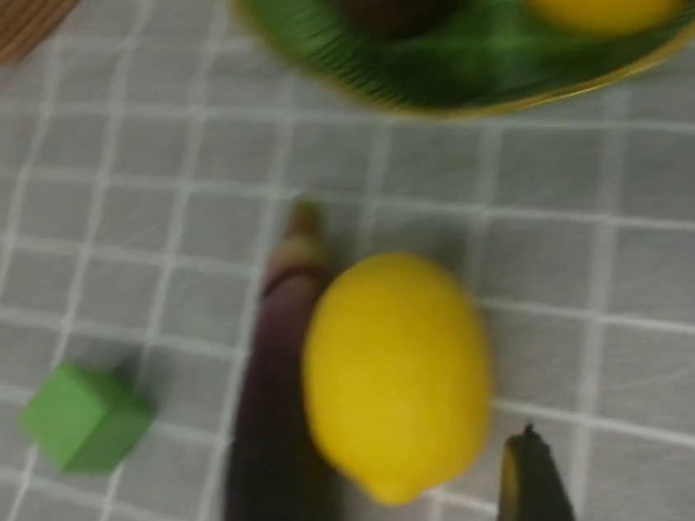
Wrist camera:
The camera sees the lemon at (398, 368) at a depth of twenty-four centimetres.
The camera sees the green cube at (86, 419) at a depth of thirty-two centimetres.
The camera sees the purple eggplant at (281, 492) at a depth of twenty-six centimetres.
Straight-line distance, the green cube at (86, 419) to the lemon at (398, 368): fifteen centimetres.
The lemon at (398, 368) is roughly six centimetres across.
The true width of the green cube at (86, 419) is five centimetres.
